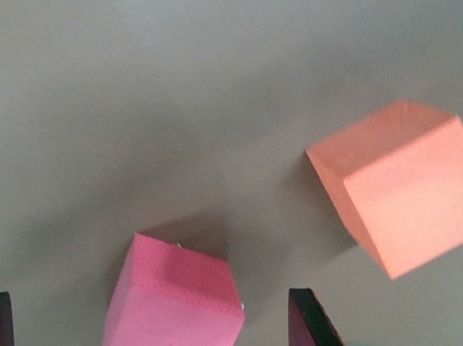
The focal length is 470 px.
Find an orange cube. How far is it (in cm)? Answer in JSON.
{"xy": [406, 187], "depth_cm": 22.3}
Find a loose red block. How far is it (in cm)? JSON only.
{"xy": [169, 338], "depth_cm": 23.7}
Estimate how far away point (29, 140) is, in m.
0.267
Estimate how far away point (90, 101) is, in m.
0.263
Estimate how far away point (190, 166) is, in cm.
27.5
